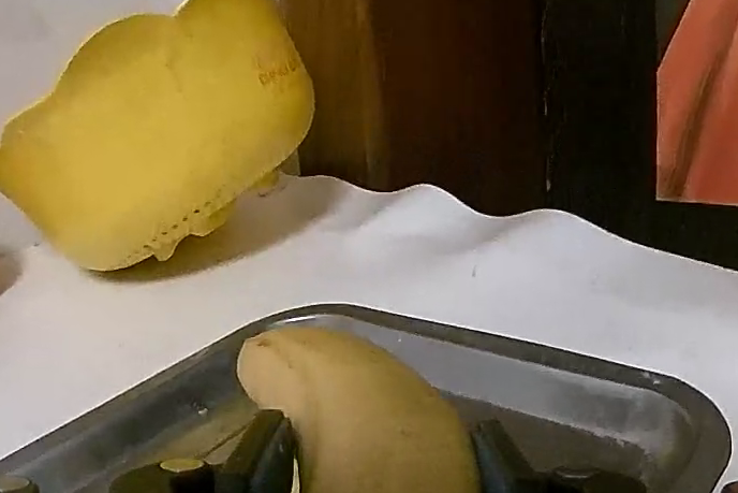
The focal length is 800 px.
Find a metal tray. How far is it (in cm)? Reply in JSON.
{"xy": [571, 408], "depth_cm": 26.5}
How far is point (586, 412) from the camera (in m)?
0.261
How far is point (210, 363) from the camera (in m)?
0.316
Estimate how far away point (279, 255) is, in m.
0.442
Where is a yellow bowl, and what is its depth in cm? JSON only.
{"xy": [177, 113], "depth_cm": 36.1}
